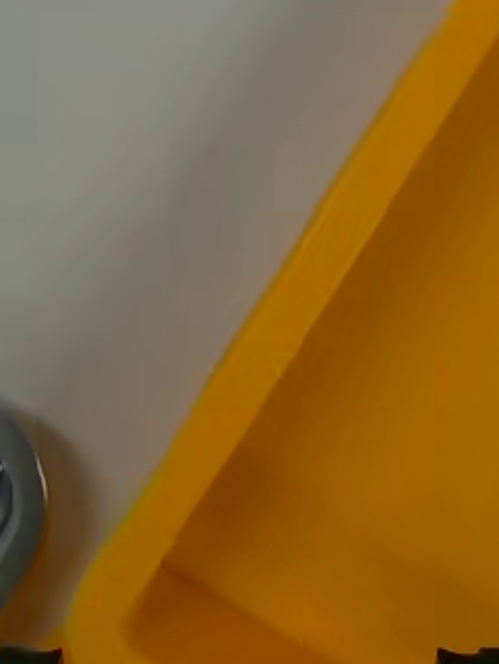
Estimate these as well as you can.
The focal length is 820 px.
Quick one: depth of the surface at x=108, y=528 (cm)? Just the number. 30.0
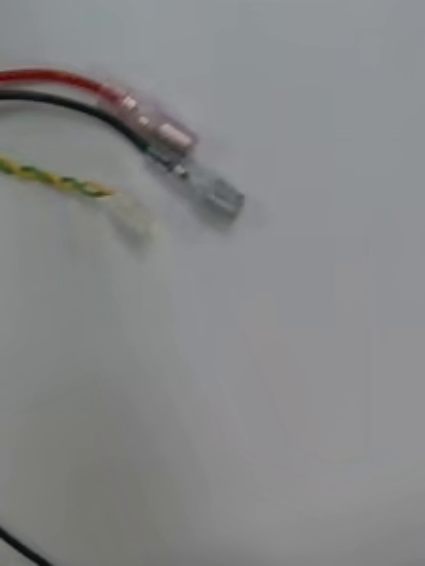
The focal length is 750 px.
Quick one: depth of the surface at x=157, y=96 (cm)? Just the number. 15.0
